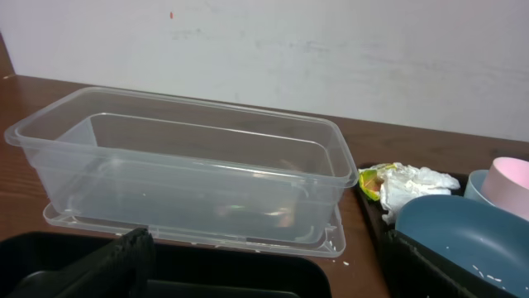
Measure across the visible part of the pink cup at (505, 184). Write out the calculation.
Actual span ≈ 6.7 cm
Endpoints: (505, 157), (505, 209)
Span in pixels = 209 − 157 = 52 px
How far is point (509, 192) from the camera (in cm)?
31.2
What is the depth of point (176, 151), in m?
0.371
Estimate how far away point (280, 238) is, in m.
0.295
